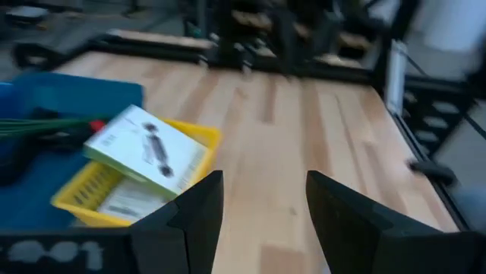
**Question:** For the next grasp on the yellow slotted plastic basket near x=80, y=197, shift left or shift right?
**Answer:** left

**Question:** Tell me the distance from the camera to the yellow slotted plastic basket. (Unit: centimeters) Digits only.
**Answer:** 23.3

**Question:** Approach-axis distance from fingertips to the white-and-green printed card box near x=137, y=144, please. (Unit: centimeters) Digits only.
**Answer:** 15.5

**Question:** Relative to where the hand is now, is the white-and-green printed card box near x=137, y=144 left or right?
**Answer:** left

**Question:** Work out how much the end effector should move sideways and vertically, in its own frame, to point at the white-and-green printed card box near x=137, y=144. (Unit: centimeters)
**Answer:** left 12.9; down 4.3

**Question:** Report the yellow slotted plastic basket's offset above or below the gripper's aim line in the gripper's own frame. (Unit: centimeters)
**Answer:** down 7.7

